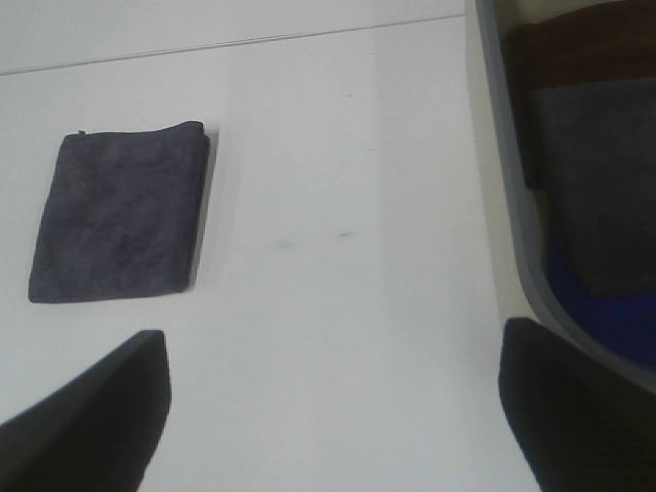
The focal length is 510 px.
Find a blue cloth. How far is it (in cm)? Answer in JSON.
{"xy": [620, 322], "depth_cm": 37.2}
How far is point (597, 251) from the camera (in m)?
0.385
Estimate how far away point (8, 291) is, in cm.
49.0
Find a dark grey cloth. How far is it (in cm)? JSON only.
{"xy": [117, 233], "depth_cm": 47.4}
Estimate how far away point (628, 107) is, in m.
0.425
